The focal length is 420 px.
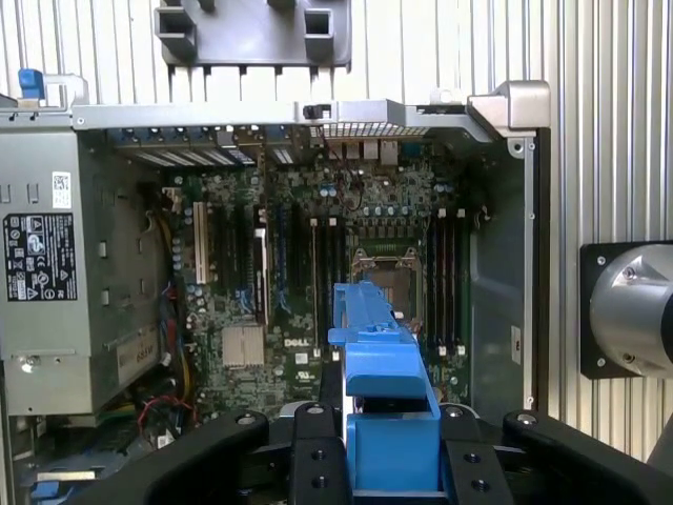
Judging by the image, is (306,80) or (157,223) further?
(306,80)

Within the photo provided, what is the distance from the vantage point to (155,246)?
1.385 ft

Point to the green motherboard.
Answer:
(273, 275)

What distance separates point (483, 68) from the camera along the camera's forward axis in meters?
0.460

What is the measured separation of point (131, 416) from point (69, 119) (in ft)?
0.898

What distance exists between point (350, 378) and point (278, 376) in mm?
377

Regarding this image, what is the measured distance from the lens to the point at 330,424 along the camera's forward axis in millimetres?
106

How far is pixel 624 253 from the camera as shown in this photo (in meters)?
0.472

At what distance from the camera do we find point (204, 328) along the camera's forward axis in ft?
1.488

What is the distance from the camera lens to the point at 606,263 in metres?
0.474

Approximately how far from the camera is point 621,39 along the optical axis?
46.4cm

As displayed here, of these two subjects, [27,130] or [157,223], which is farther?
[157,223]

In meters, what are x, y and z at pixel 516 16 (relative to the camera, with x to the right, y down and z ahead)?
(0.202, -0.270, 0.459)

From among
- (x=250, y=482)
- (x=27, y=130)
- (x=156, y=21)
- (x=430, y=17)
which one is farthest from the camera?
(x=430, y=17)

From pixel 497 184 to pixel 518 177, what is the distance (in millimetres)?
54

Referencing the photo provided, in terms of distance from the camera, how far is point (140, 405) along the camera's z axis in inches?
15.56

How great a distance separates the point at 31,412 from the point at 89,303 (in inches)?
3.71

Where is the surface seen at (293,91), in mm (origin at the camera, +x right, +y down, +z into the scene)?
(-46, -185, 459)
